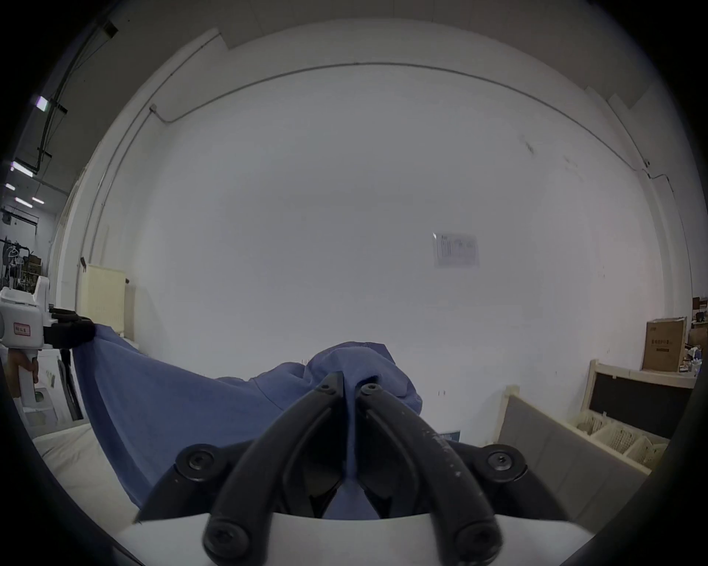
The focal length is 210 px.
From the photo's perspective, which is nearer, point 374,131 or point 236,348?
point 236,348

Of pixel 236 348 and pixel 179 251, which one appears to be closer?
pixel 236 348

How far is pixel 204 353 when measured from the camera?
938 mm

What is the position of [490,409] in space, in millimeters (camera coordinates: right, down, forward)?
(693, 645, 793)

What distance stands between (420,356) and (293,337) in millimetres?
583

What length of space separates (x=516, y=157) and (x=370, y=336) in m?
1.45

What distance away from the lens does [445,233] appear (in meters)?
0.92

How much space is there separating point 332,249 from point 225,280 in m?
0.60

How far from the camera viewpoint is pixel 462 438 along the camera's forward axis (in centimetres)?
78.4

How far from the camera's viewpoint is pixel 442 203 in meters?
0.94

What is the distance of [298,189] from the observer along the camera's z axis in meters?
0.99

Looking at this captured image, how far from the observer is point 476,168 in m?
0.94

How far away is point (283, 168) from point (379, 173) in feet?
1.74

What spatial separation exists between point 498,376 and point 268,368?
3.733 feet

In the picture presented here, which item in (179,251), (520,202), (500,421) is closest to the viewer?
(500,421)

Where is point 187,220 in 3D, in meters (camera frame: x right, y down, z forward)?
(-1.090, -0.411, 1.041)

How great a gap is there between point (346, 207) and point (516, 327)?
1.05m

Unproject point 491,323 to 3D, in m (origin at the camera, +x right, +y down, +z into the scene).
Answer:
(0.659, 0.191, 0.855)

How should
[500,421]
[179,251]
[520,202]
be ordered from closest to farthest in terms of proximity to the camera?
[500,421] → [520,202] → [179,251]

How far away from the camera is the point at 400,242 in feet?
3.05

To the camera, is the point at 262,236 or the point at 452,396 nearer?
the point at 452,396

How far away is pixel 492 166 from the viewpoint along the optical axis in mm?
937

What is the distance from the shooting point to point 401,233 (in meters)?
0.93
